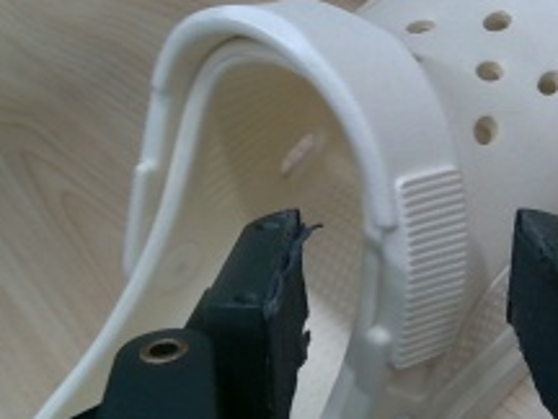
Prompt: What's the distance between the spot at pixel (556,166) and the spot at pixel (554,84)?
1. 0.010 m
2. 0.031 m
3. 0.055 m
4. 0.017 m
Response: 2

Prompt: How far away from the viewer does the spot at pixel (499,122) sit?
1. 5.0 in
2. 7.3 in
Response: 1

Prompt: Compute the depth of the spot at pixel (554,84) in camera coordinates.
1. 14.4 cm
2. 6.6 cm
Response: 1

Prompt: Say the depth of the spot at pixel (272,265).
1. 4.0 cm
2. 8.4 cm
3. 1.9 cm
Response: 2

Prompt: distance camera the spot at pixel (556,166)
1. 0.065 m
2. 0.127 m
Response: 2

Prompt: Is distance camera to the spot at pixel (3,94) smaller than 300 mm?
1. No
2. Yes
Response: 1

